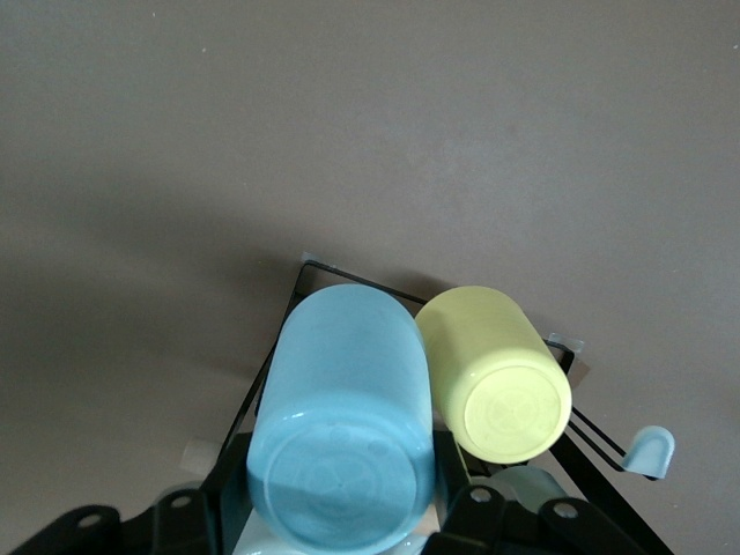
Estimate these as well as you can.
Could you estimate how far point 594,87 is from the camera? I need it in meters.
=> 0.332
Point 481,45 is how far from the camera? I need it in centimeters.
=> 32.2
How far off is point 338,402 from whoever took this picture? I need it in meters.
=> 0.126
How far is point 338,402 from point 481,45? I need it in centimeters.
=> 29.7
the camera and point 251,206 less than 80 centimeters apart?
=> Yes.
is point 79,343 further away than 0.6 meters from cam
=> No.
